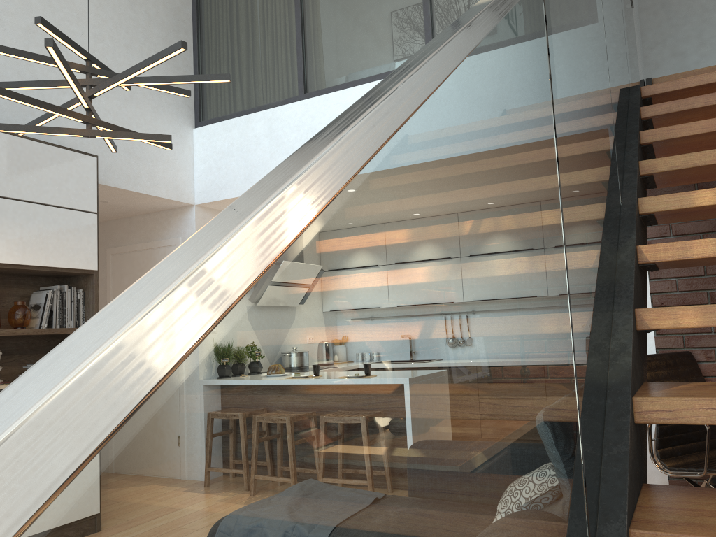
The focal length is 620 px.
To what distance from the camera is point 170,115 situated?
537 centimetres

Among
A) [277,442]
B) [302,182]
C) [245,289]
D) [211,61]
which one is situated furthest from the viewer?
[211,61]

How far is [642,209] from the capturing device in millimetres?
1915

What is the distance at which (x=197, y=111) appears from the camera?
5.63 m

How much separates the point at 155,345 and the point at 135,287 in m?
0.03

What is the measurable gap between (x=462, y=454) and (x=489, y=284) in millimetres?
169

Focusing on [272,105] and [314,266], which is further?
[272,105]

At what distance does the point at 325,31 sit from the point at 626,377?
4.45 m

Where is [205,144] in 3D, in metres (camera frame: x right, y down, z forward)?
(-1.36, -1.11, 5.53)

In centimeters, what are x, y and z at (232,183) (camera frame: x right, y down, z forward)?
(-108, -73, 535)

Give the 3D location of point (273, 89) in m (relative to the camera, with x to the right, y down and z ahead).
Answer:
(-0.72, -1.52, 5.27)

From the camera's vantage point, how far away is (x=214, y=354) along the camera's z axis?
0.24 meters

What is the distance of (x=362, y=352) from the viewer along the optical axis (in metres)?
0.35

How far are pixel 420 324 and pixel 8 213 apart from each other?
3860 millimetres

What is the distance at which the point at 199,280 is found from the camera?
0.74 ft

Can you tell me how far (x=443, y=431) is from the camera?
1.45 ft

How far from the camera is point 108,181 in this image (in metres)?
4.72

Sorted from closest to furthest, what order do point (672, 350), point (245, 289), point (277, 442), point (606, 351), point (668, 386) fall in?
1. point (245, 289)
2. point (277, 442)
3. point (606, 351)
4. point (668, 386)
5. point (672, 350)

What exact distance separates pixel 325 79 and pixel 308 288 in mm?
4971

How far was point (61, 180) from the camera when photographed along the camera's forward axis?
13.1 ft

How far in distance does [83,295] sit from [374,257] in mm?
4238

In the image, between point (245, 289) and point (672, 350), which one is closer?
point (245, 289)

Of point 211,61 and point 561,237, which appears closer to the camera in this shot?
point 561,237
